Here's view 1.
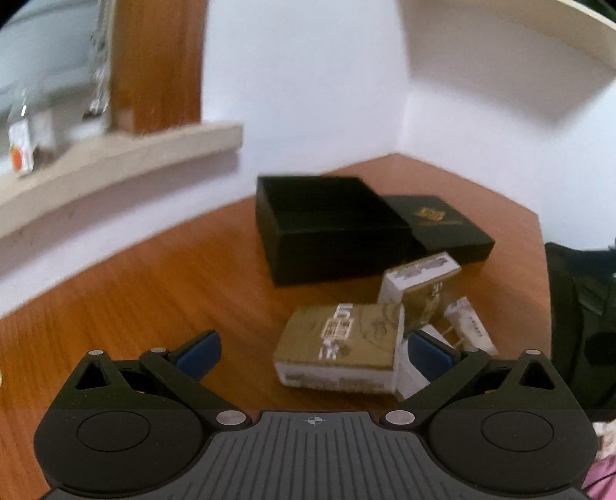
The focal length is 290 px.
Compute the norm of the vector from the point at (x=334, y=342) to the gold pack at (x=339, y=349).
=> roughly 0.6 centimetres
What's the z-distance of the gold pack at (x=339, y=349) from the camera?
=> That's 16.2 centimetres.
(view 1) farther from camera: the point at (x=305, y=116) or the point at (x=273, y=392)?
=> Looks like the point at (x=305, y=116).
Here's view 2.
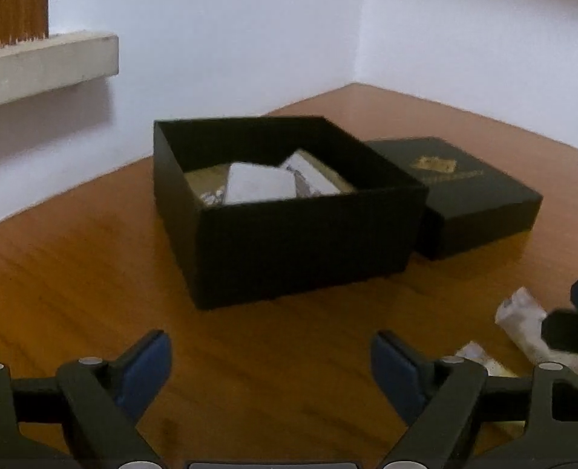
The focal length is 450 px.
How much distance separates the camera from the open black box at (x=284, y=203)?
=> Approximately 20.2 centimetres.
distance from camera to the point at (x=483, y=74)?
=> It's 65.2 centimetres away.
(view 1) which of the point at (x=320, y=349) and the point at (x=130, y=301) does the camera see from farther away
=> The point at (x=130, y=301) is more distant.
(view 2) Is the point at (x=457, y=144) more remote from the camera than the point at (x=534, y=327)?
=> Yes.
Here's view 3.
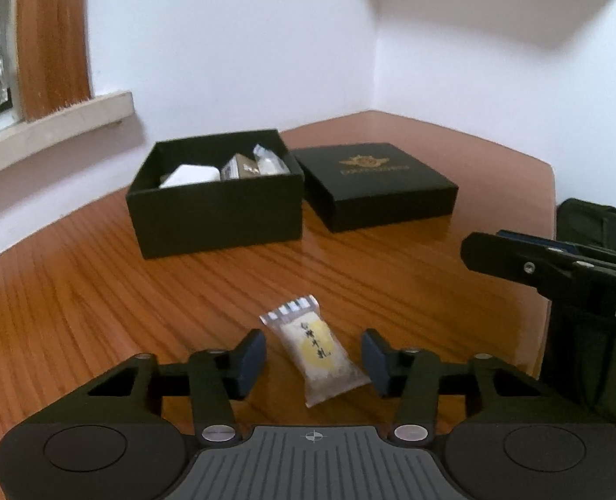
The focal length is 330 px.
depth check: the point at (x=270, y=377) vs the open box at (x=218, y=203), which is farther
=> The open box at (x=218, y=203) lies farther out.
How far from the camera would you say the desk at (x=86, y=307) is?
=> Maybe 18.6 centimetres.
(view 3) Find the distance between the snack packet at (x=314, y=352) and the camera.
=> Depth: 15.3 centimetres.
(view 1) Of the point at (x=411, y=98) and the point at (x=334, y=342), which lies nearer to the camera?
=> Closer: the point at (x=334, y=342)
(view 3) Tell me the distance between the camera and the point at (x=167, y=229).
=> Looks like 22.1 centimetres.
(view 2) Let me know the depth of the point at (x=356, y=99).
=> It's 63.3 centimetres away.
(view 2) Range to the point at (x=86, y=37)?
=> Close to 24.2 centimetres.
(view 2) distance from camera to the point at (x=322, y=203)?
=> That's 21.1 centimetres.
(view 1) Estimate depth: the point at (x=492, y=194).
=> 57.9 centimetres or so.
